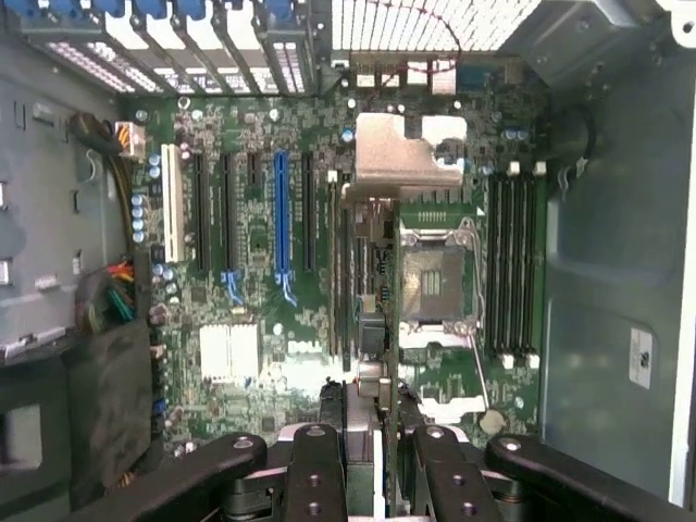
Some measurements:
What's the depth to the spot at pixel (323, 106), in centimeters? Close to 32.5 centimeters.
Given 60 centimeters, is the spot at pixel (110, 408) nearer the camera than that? yes
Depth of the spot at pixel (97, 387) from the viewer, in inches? The camera is 9.7 inches from the spot at pixel (97, 387).
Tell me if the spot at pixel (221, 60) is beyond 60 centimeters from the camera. no
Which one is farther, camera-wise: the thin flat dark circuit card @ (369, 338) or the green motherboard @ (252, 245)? The green motherboard is further.
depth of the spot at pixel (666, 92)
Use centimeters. Maybe 20.5 centimeters.
